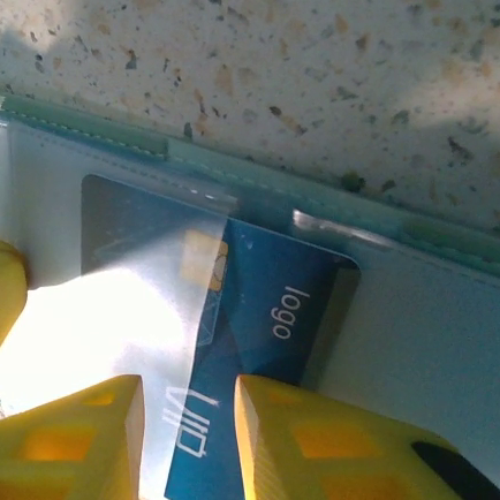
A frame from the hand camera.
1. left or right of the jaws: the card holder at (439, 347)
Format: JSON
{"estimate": "right"}
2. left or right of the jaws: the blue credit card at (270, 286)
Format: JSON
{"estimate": "right"}
